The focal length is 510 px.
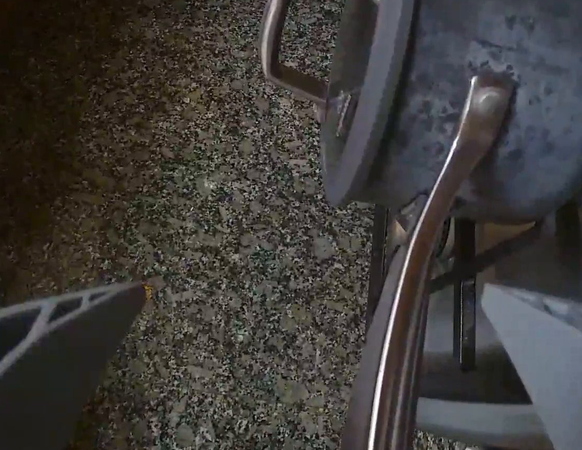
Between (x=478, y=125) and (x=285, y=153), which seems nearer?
(x=478, y=125)

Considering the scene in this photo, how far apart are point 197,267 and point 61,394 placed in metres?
0.54

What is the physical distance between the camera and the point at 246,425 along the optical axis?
0.57 metres

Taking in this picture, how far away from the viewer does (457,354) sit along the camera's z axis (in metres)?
0.33

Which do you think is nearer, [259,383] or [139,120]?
[259,383]

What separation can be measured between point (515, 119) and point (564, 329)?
11.4 cm

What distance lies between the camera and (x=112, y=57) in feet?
2.25

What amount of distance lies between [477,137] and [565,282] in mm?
123

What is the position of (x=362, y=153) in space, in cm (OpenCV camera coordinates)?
(2.7, -2.6, 18.9)

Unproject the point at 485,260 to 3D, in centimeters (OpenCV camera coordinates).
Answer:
(12.1, 2.4, 31.4)

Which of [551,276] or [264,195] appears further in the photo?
[264,195]

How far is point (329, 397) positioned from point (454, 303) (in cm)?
29.2

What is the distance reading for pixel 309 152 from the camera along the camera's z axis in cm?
67.9

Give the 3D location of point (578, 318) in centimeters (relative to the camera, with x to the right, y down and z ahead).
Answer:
(5.2, 1.8, 8.9)

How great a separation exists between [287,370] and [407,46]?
0.49 metres

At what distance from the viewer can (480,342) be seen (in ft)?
1.01

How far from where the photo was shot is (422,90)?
0.569 ft

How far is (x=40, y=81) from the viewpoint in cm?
66.0

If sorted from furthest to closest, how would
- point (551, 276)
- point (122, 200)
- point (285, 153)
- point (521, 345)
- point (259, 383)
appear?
point (285, 153), point (122, 200), point (259, 383), point (551, 276), point (521, 345)

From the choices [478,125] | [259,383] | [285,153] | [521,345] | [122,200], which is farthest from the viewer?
[285,153]

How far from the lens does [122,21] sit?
0.70m

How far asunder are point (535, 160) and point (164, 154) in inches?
21.08

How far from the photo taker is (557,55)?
0.17 meters
